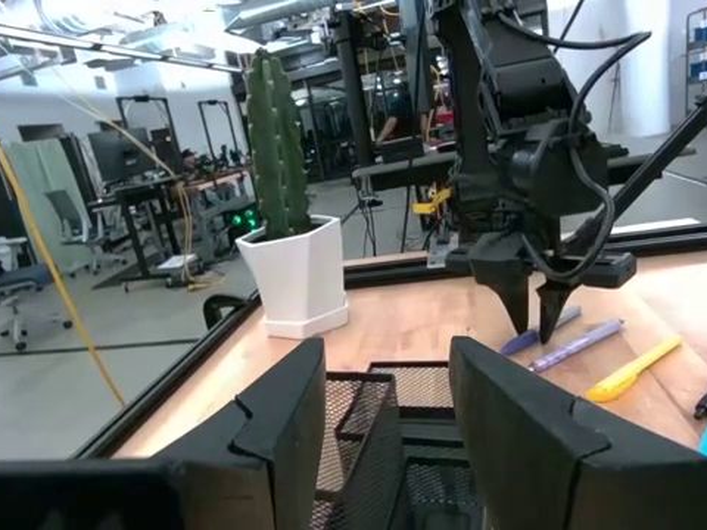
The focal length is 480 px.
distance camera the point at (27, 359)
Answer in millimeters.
3092 millimeters from the camera.
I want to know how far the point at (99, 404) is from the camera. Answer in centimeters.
It's 229.5 centimeters away.
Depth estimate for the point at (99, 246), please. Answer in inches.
That's 202.6 inches.
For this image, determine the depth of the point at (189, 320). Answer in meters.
That's 3.200 meters.
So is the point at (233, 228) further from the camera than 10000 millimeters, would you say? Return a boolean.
False
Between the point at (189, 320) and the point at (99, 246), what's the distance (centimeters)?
I'd say 263.6 centimeters.
